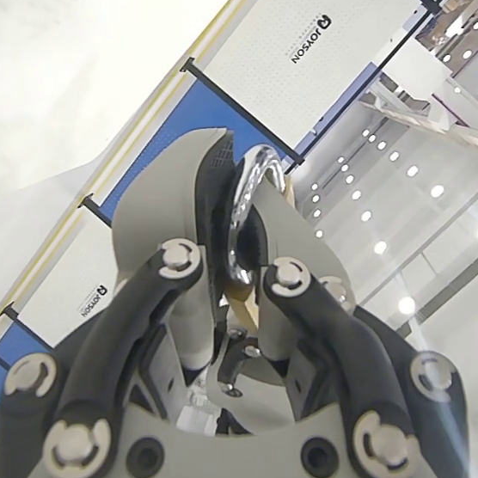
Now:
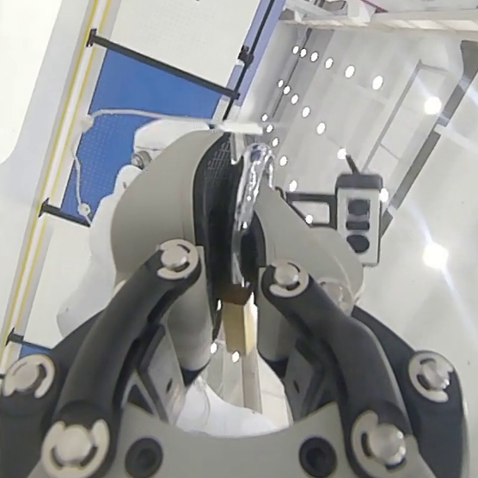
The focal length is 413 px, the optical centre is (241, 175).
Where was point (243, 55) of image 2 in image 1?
[319, 126]
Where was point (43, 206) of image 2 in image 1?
[85, 200]
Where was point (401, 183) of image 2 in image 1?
[432, 299]
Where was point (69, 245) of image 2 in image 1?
[93, 242]
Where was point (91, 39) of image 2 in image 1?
[186, 66]
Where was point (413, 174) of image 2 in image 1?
[447, 294]
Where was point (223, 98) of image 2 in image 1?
[287, 159]
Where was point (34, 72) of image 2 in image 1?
[146, 94]
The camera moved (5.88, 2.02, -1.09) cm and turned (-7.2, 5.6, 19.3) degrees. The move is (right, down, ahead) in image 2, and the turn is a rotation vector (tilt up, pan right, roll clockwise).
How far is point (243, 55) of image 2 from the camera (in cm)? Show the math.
In image 1: (319, 126)
Lens distortion: small
Without the rotation = (319, 126) rotated by (7.2, -5.6, -19.3) degrees = (250, 57)
Parallax in x = 250 - 243 = 7 px, too small to triangulate
Depth by eye ≈ 314.2 cm
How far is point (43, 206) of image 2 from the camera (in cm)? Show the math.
In image 1: (85, 200)
Lens distortion: small
Without the rotation = (85, 200) rotated by (7.2, -5.6, -19.3) degrees = (48, 208)
Parallax in x = 48 - 43 = 5 px, too small to triangulate
Depth by eye ≈ 376.2 cm
